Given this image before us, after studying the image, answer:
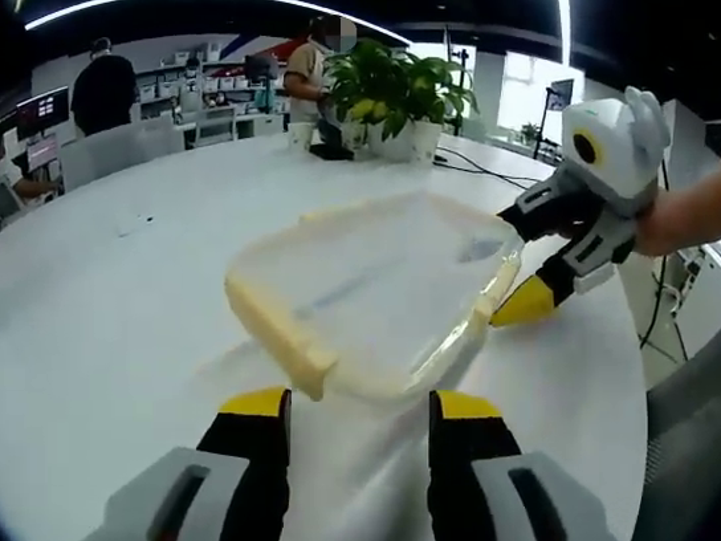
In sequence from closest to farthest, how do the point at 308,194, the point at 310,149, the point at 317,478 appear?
the point at 317,478
the point at 308,194
the point at 310,149

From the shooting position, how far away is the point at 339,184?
452 mm

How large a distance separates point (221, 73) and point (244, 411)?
251.83 inches

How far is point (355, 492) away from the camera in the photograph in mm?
99

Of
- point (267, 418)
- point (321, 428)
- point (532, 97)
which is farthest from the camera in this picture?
point (532, 97)

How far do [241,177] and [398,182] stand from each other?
296 mm

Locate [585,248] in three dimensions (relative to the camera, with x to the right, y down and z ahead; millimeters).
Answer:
(149, -13, 141)

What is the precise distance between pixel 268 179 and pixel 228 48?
627.1 cm

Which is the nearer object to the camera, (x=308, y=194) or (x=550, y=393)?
(x=550, y=393)

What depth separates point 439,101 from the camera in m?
0.559

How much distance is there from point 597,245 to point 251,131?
10.911 feet

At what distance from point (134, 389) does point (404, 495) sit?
165mm

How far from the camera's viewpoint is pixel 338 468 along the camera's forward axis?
11.0 cm

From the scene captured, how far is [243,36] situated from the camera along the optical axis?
13.246ft

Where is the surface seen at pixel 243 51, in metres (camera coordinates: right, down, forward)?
(-2.521, -4.672, 4.227)

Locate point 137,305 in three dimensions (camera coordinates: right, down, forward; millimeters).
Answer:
(-187, 31, 179)

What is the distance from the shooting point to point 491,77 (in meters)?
4.264

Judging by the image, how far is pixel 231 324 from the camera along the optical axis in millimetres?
181

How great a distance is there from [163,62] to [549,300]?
20.268ft

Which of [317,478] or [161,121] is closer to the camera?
[317,478]

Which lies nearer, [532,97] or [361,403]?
[361,403]

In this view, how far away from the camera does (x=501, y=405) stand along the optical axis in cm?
14.1

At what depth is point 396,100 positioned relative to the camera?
1.800 feet
